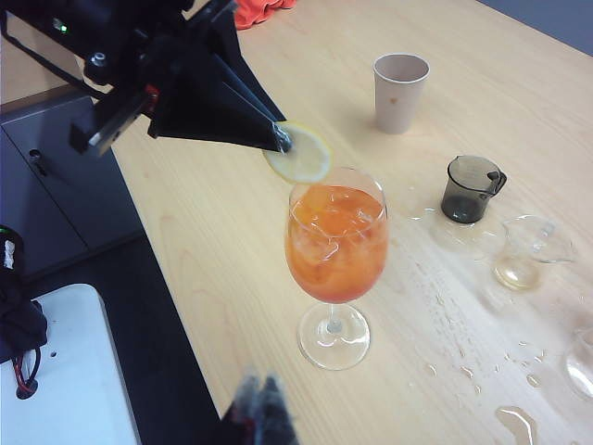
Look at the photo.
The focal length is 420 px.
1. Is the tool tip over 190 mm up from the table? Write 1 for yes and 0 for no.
1
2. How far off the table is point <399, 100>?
Measured up from the table, point <399, 100> is at 60 mm.
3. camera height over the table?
The lens's height over the table is 403 mm.
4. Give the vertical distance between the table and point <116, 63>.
Measured up from the table, point <116, 63> is at 290 mm.
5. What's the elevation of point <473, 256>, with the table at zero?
Measured up from the table, point <473, 256> is at 0 mm.
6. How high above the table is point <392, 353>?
Relative to the table, the height of point <392, 353> is 0 mm.
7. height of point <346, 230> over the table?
Point <346, 230> is 179 mm above the table.
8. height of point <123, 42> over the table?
Measured up from the table, point <123, 42> is at 300 mm.
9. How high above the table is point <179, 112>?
Measured up from the table, point <179, 112> is at 256 mm.
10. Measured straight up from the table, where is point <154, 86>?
Measured up from the table, point <154, 86> is at 283 mm.
